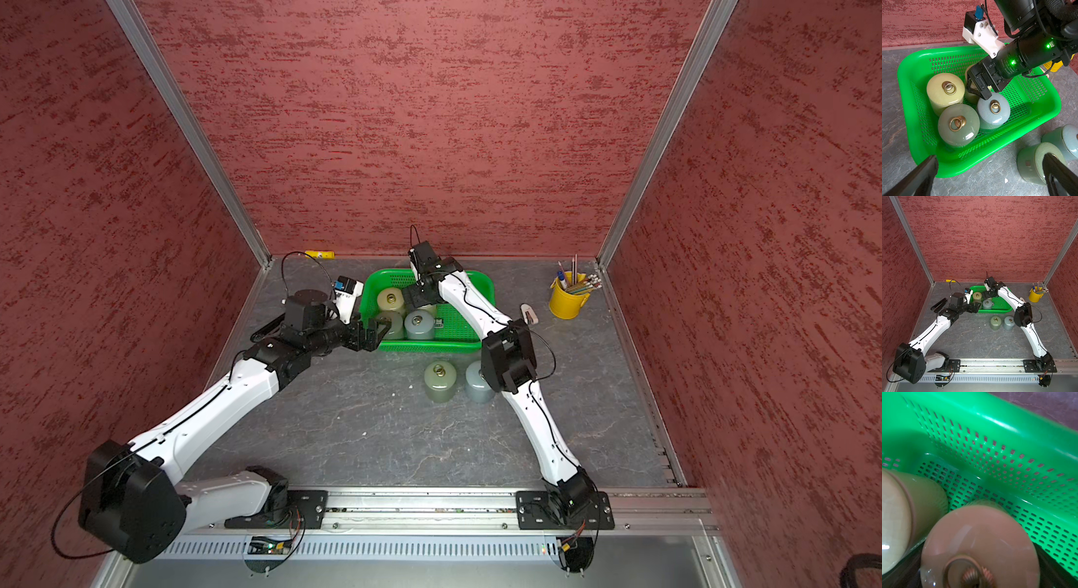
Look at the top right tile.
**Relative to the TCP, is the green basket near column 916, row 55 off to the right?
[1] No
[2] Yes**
[1] No

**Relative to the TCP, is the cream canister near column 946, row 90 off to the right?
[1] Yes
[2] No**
[2] No

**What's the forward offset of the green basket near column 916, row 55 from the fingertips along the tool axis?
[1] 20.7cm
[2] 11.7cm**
[1] 20.7cm

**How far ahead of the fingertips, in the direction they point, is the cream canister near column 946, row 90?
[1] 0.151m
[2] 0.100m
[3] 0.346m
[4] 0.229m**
[1] 0.151m

